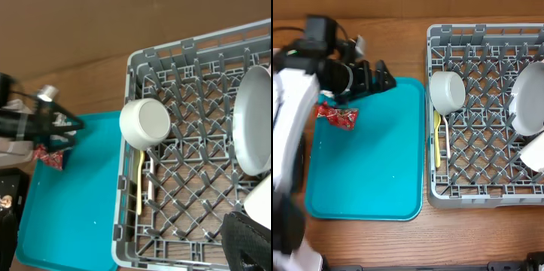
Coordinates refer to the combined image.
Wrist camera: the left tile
Operator: I want to touch the rack at (x=196, y=227). How should I move, in my own frame, in centimeters?
Robot: right: 15, down: 30, forward: 29
Operator: Suppose you drive the end effector forward by 24 cm. Would you still come up short of the cup at (x=145, y=124)? (yes/no)
Robot: Yes
Operator: L/R offset to the cup at (x=145, y=124) from the tips, in centimeters?
Robot: right: 5
